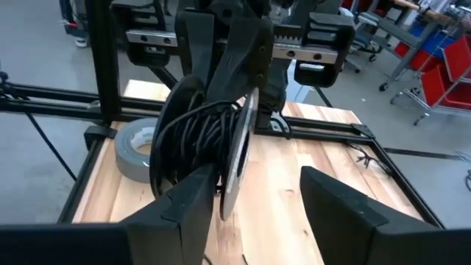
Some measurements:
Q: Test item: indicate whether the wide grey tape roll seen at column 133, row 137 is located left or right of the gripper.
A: Compared with the jaws, the wide grey tape roll seen at column 133, row 137 is off to the left.
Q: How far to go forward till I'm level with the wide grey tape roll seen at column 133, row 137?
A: The wide grey tape roll seen at column 133, row 137 lies ahead of the gripper tips, along the gripper axis, by 34 centimetres.
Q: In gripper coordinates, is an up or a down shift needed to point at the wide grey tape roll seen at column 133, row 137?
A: In gripper coordinates, pointing straight at the wide grey tape roll seen at column 133, row 137 requires the gripper to move down.
